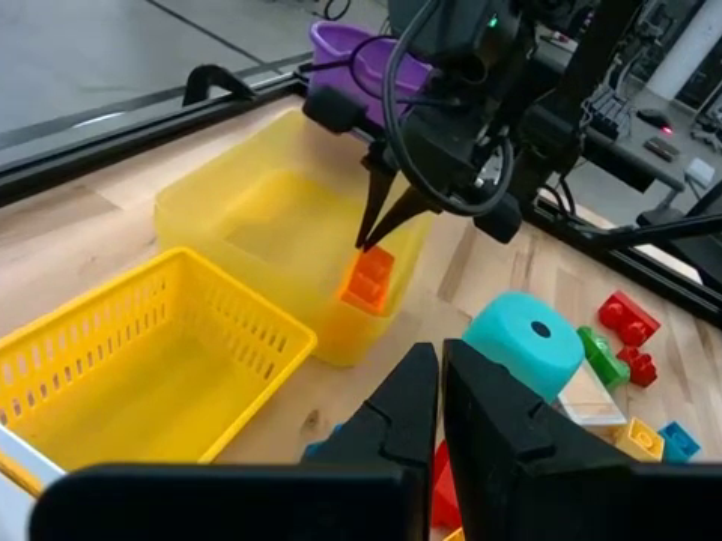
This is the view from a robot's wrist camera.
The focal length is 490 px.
Q: Distance from camera to the point at (x=697, y=75) minus distance to the orange brick at (x=366, y=281): what is it in metres?
A: approximately 3.64 metres
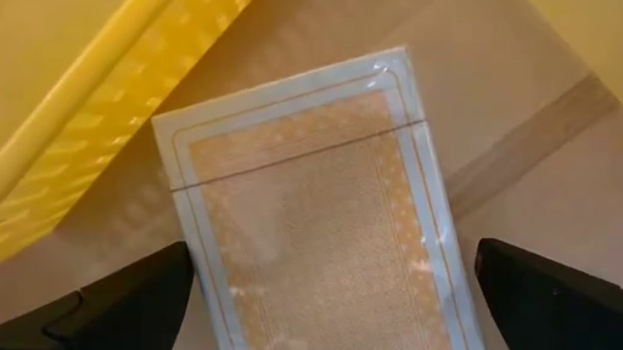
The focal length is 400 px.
Q: Distance from camera to the point at (x=407, y=136) minus distance to the yellow basket at (x=52, y=99): what is it in metres?
A: approximately 0.04 metres
